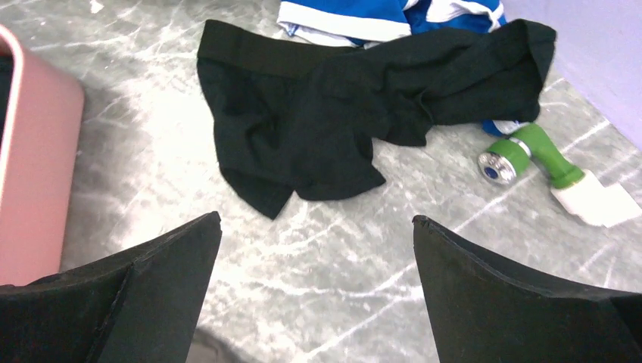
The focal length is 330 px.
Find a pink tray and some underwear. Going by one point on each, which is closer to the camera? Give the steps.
Pink tray: pixel (38, 147), depth ≈ 24.1 cm
Underwear: pixel (303, 100), depth ≈ 27.7 cm
Depths: 24.1 < 27.7
Answer: pink tray
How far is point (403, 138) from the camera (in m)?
0.316
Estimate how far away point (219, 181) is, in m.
0.309
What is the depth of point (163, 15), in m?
0.307
